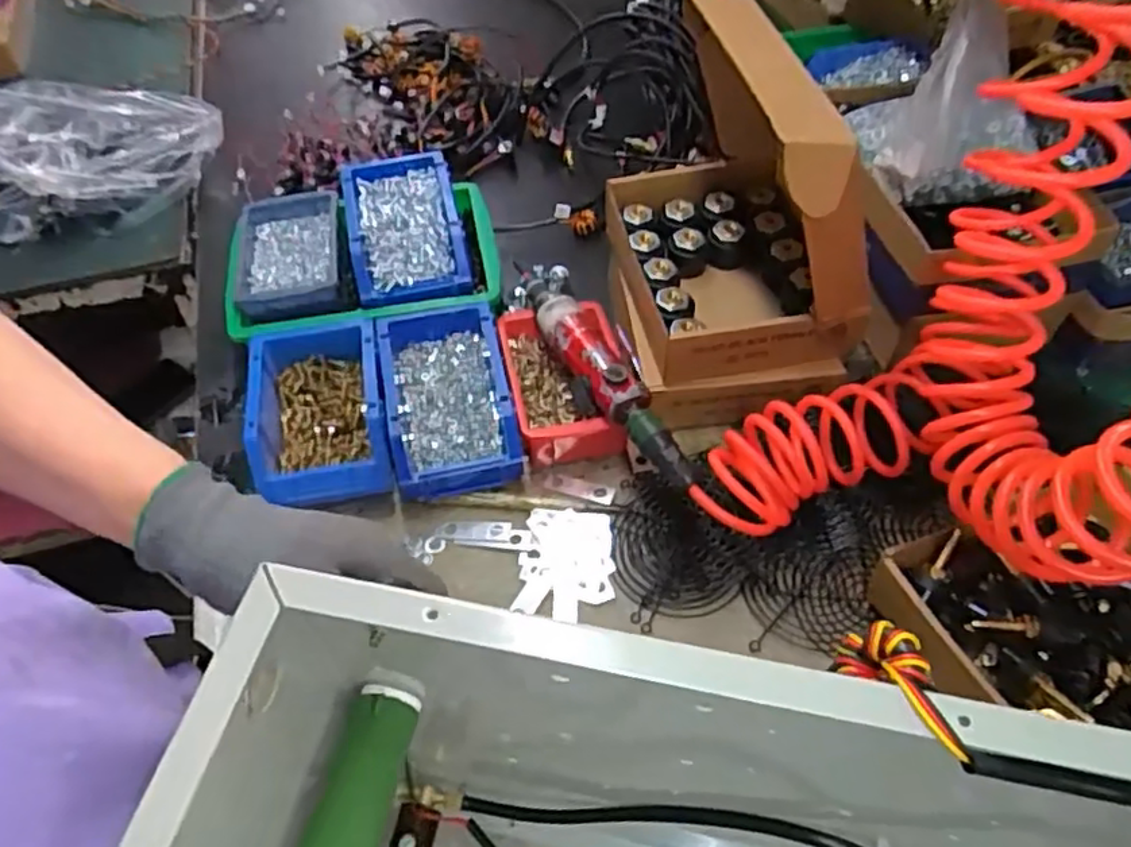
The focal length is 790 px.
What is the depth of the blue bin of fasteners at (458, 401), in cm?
67.6
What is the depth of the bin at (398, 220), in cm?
73.7
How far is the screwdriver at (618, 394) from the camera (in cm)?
64.3
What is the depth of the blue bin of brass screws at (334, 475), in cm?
66.4
